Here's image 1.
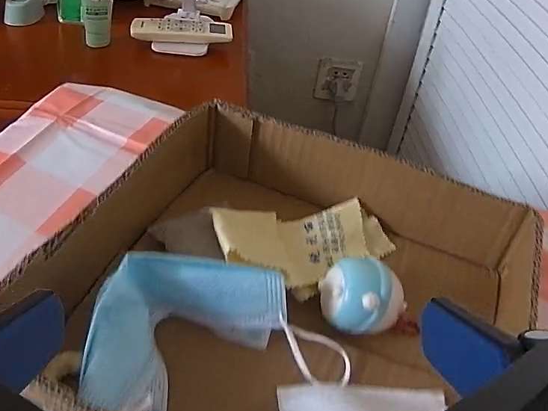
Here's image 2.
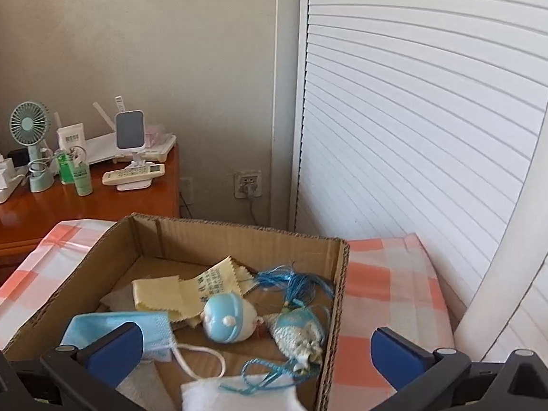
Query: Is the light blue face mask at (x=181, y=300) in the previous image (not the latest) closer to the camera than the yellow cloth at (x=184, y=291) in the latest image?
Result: yep
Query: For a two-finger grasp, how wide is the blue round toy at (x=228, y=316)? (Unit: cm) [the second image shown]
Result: 4.8 centimeters
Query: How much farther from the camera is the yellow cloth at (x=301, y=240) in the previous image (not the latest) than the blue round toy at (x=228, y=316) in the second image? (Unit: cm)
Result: 8.0 centimeters
